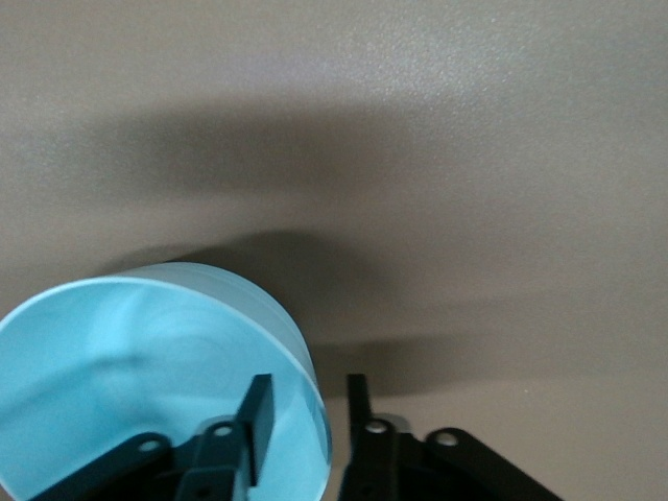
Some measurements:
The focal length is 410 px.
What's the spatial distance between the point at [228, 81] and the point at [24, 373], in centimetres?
13.1

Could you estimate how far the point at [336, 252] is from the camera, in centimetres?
16.3

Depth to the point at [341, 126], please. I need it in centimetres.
14.7

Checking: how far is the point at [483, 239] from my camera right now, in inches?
6.2

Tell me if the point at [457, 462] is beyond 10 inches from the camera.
No

